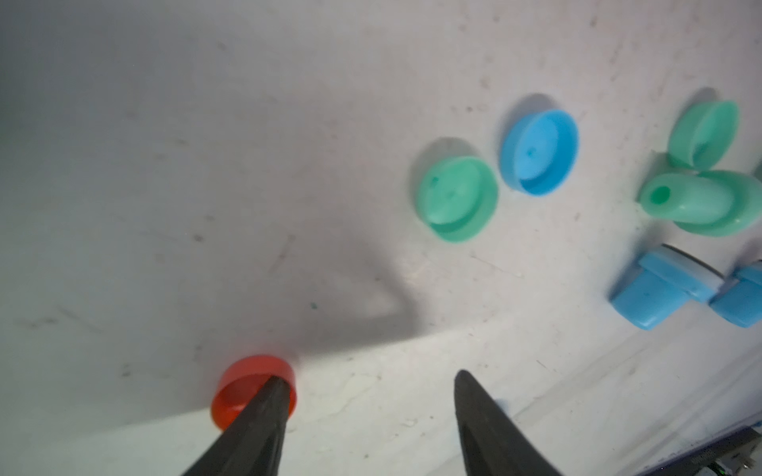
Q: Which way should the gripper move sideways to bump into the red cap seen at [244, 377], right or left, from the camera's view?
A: left
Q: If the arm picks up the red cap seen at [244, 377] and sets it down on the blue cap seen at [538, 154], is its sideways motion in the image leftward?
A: no
